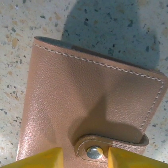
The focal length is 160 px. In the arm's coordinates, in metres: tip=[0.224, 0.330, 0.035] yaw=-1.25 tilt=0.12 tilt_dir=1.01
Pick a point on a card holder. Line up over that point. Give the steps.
Card holder: at (87, 95)
Going straight down, the gripper lands at: (85, 155)
Gap right in the image: about 0.001 m
Gap up in the image: about 0.038 m
Image right, in the arm's axes = (cos(yaw), sin(yaw)) = (cos(-1.25), sin(-1.25)) = (0.315, -0.949)
Image up, in the arm's axes = (-sin(yaw), cos(yaw)) = (0.949, 0.315)
Move = gap right * image right + gap up * image up = 0.001 * (0.315, -0.949) + 0.038 * (0.949, 0.315) = (0.036, 0.011) m
New position = tip + move = (0.224, 0.330) + (0.036, 0.011) = (0.260, 0.341) m
Distance to move = sqrt(0.036^2 + 0.011^2) = 0.038 m
Lined up to begin with (within 0.02 m)? 0.038 >= 0.02, so no
